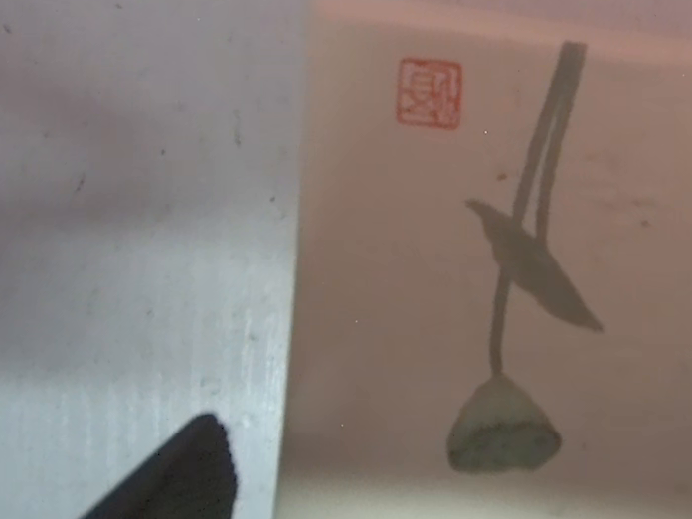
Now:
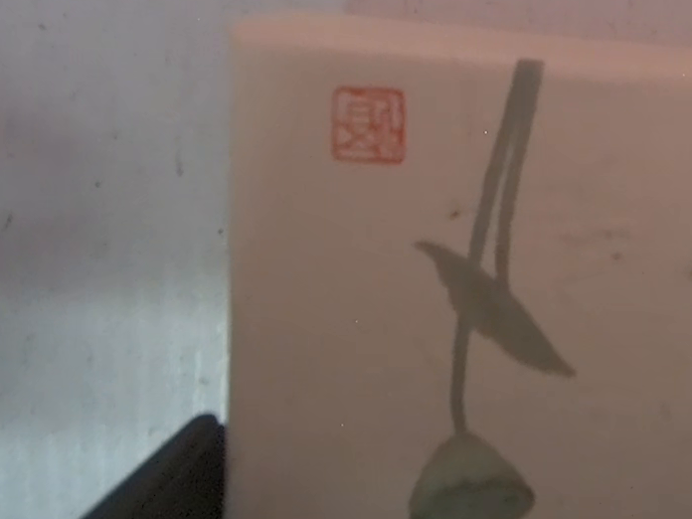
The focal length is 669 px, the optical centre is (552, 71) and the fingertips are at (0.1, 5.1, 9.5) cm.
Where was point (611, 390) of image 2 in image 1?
[635, 346]
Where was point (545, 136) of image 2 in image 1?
[584, 112]
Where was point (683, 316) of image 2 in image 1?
out of view
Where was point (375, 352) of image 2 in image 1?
[420, 301]
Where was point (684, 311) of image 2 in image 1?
out of view
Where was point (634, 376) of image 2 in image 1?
[653, 332]
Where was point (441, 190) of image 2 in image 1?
[491, 155]
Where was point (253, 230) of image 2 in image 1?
[323, 182]
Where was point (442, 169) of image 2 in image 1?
[493, 136]
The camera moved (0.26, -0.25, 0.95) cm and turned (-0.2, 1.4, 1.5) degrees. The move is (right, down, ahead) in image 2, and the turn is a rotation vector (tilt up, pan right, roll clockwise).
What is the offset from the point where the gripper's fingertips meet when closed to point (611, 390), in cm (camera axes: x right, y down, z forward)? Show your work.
In image 1: (635, 346)
Lens distortion: small
Without the rotation = (635, 346) rotated by (0.2, -1.4, -1.5) degrees = (625, 340)
Parallax in y = 340 - 390 = -50 px
Pixels from centre = 340 - 71 = 269 px
Depth = (focal length * move down - pixels from centre * move ahead) / parallax = (669 * (-0.25) - 269 * 0.95) / (-50) = (-167.25 - 255.55) / (-50) = -422.8 / (-50) = 8.5 cm
Right of the camera: about 0.8 cm
Down from the camera: about 3.8 cm
Offset = (right, down, depth) - fingertips = (0.8, 3.8, 8.5) - (0.1, 5.1, 9.5) = (0.7, -1.3, -1.0) cm
Between the fingers? maybe
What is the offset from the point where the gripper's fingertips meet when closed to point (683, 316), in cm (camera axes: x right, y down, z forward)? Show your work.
In image 1: out of view, so can't triangulate
Depth: about 9.0 cm
Right of the camera: about 1.8 cm
Down from the camera: about 3.1 cm
Offset = (right, down, depth) - fingertips = (1.8, 3.1, 9.0) - (0.1, 5.1, 9.5) = (1.7, -2.0, -0.5) cm
Between the fingers? no
